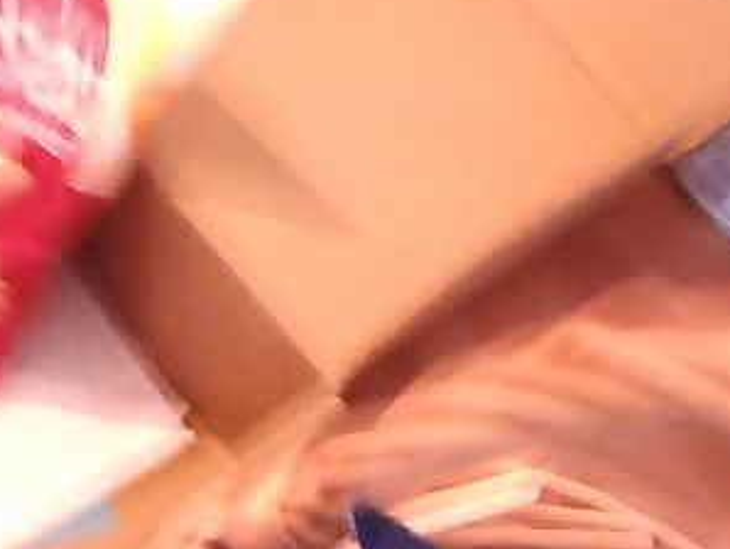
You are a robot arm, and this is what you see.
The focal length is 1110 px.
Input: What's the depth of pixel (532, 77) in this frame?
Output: 16.7 inches
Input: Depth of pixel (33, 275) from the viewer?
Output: 12.3 inches
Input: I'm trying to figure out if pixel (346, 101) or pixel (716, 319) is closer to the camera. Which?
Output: pixel (346, 101)
